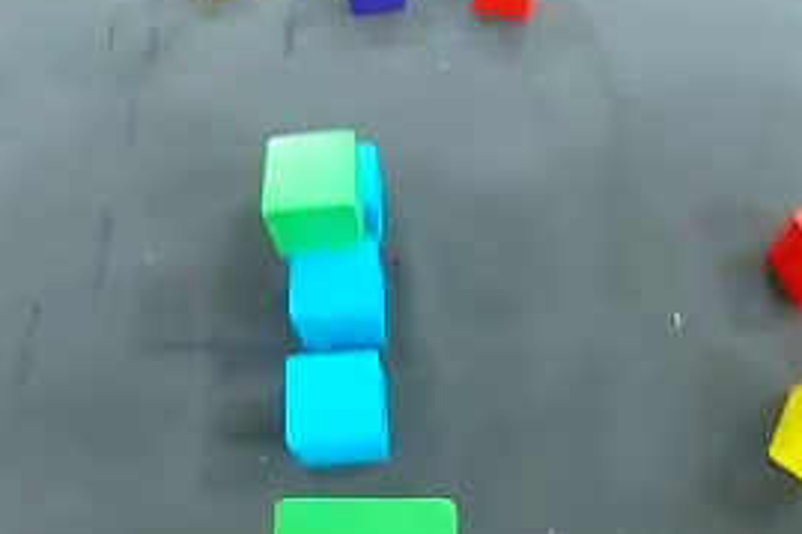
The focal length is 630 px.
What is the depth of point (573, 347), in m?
0.224
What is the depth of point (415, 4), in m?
0.306
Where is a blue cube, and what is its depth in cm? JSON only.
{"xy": [335, 389], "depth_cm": 19.8}
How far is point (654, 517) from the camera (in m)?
0.196
